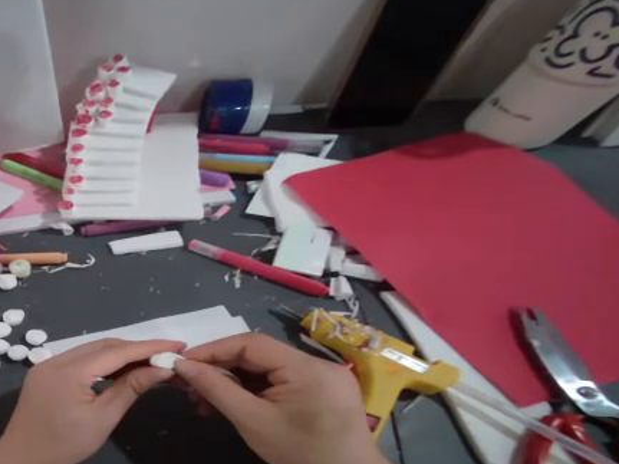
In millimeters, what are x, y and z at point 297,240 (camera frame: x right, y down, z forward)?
(-6, 7, 460)

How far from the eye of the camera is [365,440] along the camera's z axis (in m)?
0.25

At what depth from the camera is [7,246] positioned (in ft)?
1.26

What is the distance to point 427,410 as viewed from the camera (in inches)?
14.89

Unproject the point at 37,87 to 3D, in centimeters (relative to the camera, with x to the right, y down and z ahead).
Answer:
(-21.7, -18.1, 41.3)

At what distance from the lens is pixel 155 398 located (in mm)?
304

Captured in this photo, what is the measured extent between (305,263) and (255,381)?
0.605 feet

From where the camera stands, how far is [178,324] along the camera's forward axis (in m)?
0.37

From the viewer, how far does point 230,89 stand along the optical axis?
1.773 ft

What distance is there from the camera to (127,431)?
28.0 cm

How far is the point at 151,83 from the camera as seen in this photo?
0.47m

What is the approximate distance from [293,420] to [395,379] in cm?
13.6

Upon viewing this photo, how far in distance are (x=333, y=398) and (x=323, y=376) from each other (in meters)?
0.01

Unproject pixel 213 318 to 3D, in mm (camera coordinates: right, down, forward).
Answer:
(-59, 83, 387)

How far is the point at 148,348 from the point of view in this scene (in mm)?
251
